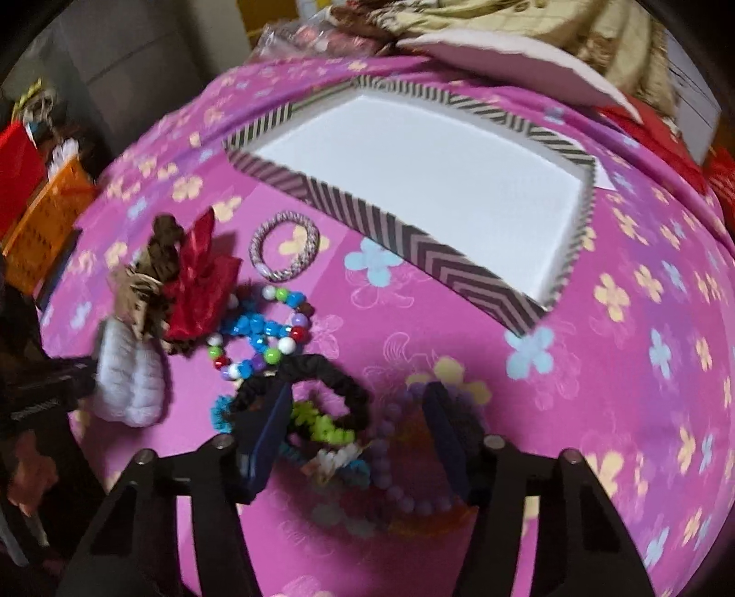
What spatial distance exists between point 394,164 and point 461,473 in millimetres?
246

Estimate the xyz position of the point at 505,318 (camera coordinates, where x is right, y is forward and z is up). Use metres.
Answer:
(0.087, 0.146, -0.002)

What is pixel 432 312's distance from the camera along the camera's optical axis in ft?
0.540

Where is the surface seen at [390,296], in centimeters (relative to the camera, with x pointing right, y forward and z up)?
(2.2, 17.3, 1.1)

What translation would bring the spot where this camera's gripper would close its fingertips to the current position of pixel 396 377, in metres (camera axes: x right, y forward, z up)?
(0.022, 0.021, 0.002)

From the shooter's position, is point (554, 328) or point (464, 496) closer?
point (464, 496)

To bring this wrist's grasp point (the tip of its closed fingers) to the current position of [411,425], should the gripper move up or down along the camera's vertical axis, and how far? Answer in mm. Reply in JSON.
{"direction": "down", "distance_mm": 21}

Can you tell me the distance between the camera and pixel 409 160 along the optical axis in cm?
23.2

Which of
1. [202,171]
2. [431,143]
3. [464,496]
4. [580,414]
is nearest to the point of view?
[464,496]

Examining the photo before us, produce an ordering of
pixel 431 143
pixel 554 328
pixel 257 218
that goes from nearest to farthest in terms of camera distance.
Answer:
pixel 554 328 → pixel 257 218 → pixel 431 143

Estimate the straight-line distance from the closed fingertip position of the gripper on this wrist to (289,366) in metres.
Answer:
0.039

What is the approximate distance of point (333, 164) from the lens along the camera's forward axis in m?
0.242

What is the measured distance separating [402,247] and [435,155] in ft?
0.451

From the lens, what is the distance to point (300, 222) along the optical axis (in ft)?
0.667

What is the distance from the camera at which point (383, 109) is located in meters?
0.291

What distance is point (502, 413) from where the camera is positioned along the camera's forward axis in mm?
132

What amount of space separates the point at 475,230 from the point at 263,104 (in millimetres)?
378

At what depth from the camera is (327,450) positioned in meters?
0.120

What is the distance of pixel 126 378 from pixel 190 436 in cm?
5.6

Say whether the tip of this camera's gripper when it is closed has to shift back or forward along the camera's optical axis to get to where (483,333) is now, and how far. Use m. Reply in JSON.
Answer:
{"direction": "forward", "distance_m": 0.025}

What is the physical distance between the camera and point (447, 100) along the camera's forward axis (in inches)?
9.85

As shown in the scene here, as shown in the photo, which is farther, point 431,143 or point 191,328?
point 431,143

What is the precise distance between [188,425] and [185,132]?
0.549 m

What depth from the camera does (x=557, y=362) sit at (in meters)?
0.138

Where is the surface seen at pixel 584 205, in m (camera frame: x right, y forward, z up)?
(0.213, 0.181, 0.101)

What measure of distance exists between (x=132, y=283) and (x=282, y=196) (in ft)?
0.487

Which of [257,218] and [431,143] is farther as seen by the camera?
[431,143]
